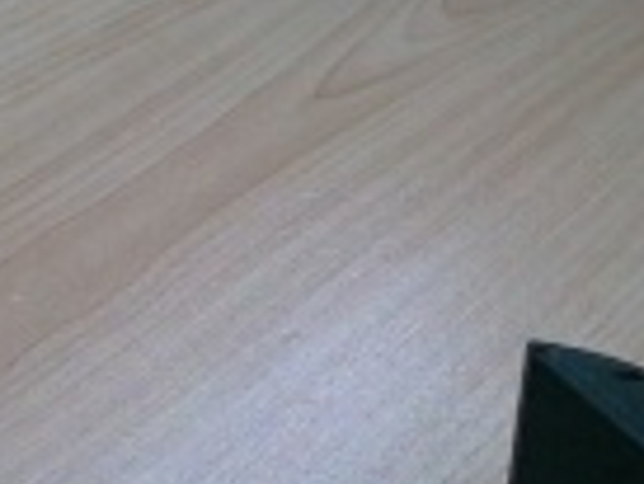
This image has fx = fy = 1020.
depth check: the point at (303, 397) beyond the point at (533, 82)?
no

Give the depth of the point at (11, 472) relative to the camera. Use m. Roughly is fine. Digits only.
0.15

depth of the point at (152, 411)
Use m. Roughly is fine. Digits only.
0.16

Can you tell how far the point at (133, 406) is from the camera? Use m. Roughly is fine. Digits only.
0.16

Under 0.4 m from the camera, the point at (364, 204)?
yes

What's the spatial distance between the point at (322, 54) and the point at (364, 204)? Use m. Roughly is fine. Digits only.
0.05

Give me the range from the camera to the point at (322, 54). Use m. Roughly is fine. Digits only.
0.24

